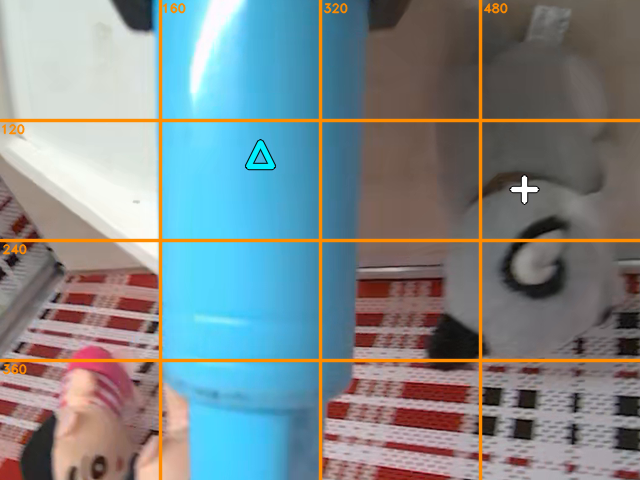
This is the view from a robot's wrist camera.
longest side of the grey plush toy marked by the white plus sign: 10.1 inches
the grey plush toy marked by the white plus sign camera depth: 15.1 inches
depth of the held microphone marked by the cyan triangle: 3.0 inches
